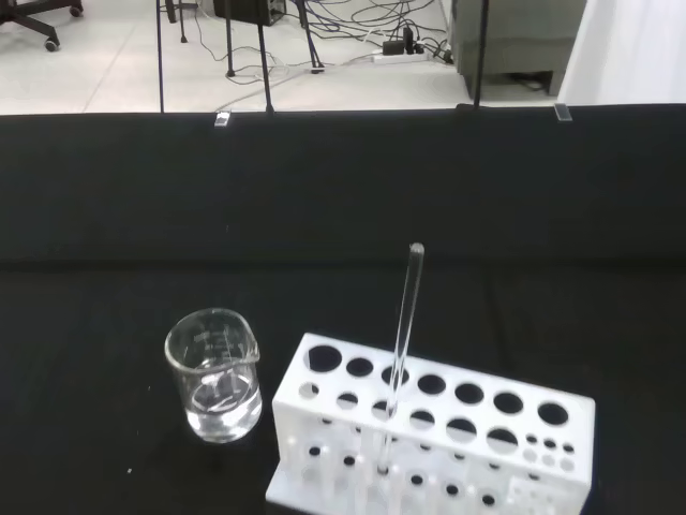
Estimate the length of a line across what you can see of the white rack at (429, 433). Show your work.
Actual size ≈ 22.6 cm
Edge pixels: (273, 414), (589, 485)
Apparent size = √((589 - 273)² + (485 - 414)²) = 324 px
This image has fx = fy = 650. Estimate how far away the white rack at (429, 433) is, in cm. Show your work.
Depth = focal length · actual size / apparent size = 650 · 22.6 / 324 = 45.3 cm
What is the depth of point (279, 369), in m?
0.621
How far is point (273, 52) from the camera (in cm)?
285.8
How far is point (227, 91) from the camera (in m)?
2.554
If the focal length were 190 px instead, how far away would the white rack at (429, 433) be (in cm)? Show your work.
Depth = focal length · actual size / apparent size = 190 · 22.6 / 324 = 13.3 cm
